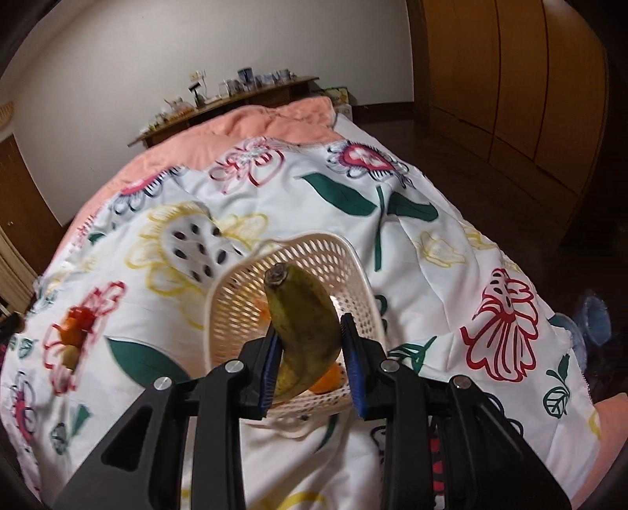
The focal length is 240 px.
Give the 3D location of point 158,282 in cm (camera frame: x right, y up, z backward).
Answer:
(-16.5, -2.5, -22.2)

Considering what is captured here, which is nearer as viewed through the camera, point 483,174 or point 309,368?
point 309,368

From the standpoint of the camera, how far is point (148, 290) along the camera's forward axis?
20.8cm

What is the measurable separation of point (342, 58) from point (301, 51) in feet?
1.577

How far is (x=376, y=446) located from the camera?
144 mm

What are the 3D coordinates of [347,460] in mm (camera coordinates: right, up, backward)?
(27, -157, -138)

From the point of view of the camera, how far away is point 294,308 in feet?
0.295

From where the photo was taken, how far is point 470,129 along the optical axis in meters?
1.329

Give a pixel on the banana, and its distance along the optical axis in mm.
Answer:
(304, 334), 95 mm

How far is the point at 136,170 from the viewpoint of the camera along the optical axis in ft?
2.761

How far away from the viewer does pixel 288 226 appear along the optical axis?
0.347 m

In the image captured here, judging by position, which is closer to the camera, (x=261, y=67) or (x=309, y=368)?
(x=309, y=368)

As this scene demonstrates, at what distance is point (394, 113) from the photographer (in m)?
2.641

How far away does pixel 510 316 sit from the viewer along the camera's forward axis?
19.4cm

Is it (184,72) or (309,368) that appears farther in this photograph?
(184,72)

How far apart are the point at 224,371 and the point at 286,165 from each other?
0.400m

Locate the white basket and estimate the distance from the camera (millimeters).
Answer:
(314, 251), 247 millimeters

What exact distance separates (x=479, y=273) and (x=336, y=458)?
277 mm

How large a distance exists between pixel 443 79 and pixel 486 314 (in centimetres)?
203.8
